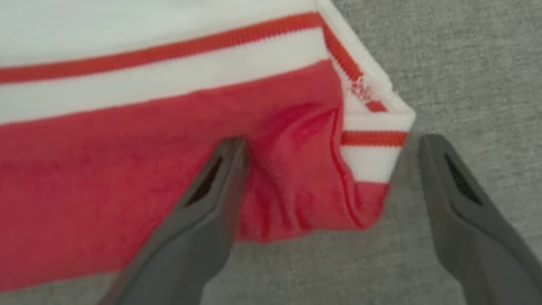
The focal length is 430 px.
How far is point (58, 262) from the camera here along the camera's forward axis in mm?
107

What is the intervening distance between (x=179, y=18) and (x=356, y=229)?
0.066 metres

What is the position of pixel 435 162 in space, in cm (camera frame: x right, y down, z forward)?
(3.6, 0.2, 9.0)

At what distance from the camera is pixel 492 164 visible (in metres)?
0.100

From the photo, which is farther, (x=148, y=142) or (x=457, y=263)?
(x=148, y=142)

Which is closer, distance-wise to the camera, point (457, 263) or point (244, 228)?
point (457, 263)

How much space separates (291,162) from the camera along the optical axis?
0.318ft

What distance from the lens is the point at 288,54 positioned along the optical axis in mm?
99

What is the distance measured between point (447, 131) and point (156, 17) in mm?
77

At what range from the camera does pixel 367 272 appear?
101 millimetres

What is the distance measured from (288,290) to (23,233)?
0.063 meters

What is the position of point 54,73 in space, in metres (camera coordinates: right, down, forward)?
(-0.052, -0.019, 0.108)

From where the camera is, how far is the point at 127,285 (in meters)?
0.072

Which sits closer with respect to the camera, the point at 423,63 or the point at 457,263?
the point at 457,263

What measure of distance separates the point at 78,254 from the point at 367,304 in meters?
0.068

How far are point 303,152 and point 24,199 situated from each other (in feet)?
0.220

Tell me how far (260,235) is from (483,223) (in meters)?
0.049

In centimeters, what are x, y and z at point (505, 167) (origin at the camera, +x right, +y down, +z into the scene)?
(5.7, 0.4, 10.0)

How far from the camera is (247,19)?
102 mm

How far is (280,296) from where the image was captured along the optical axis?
102 mm

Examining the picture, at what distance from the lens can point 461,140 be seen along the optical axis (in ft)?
0.333
